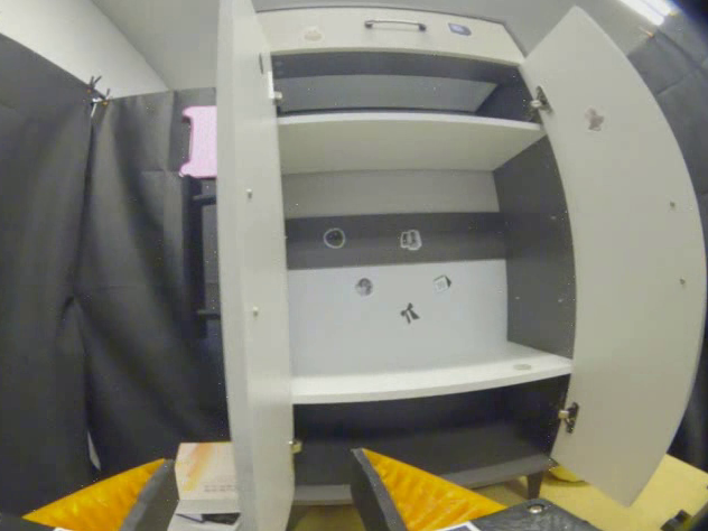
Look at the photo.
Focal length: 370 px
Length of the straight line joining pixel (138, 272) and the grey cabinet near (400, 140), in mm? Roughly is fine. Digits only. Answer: 748
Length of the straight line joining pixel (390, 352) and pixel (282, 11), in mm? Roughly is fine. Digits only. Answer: 854
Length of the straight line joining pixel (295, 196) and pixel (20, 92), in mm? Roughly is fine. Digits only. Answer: 857
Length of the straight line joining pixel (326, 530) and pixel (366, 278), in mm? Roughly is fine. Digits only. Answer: 603
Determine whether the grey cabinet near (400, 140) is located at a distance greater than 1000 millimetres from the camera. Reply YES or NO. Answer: NO
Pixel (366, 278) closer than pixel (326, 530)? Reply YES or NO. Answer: NO
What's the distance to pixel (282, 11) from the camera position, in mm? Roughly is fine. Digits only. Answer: 549
